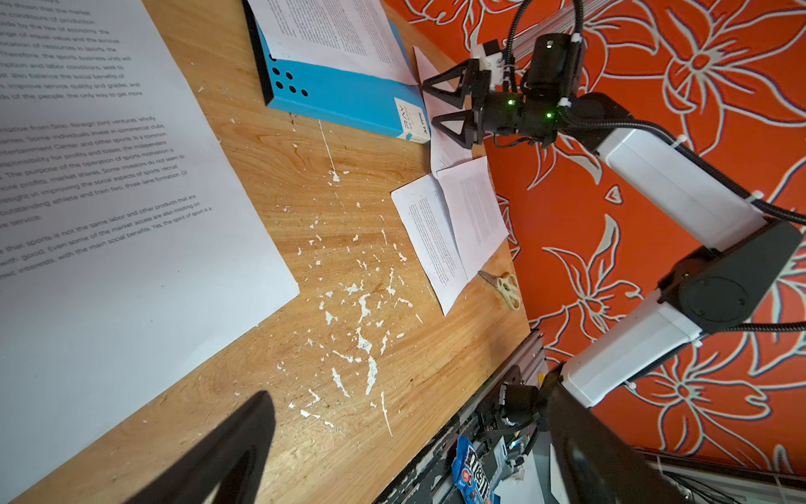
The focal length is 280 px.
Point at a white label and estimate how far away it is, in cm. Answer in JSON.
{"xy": [412, 116], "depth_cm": 49.8}
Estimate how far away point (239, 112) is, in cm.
28.3
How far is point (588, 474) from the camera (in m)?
0.076
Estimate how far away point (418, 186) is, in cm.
49.8
